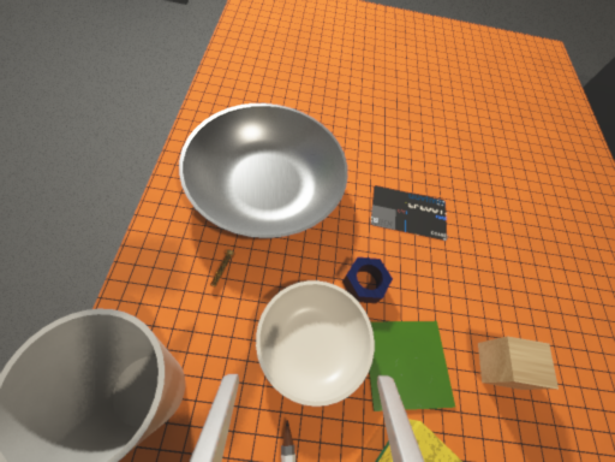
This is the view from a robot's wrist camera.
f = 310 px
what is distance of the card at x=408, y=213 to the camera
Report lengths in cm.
Looks like 35.4 centimetres.
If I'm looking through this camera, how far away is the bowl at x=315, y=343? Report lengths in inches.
I'd say 10.8 inches.
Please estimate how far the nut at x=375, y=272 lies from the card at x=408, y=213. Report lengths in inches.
Estimated: 3.6 inches.
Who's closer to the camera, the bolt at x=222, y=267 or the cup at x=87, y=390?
Closer: the cup
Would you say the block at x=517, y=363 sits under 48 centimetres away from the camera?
Yes
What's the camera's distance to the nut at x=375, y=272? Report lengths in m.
0.306 metres.
